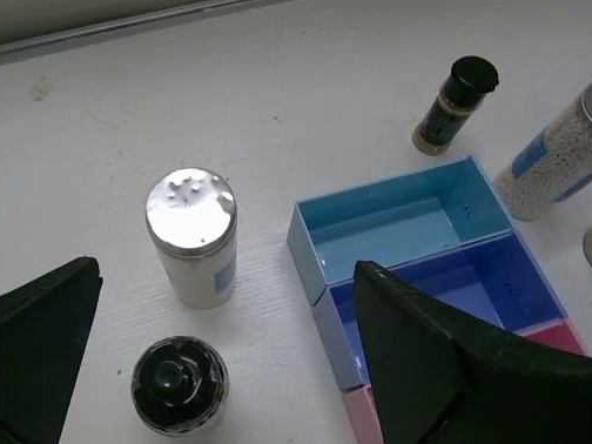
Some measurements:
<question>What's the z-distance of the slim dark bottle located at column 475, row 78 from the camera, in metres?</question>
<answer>0.398 metres or so.</answer>
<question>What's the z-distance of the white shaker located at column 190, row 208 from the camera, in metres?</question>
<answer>0.289 metres or so.</answer>
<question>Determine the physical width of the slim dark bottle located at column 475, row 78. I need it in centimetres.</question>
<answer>Best guess: 3.5 centimetres.</answer>
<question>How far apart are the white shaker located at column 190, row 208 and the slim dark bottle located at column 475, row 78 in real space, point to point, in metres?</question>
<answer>About 0.284 metres, straight-line.</answer>
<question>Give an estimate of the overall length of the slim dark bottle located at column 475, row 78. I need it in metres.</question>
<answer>0.108 metres, roughly.</answer>
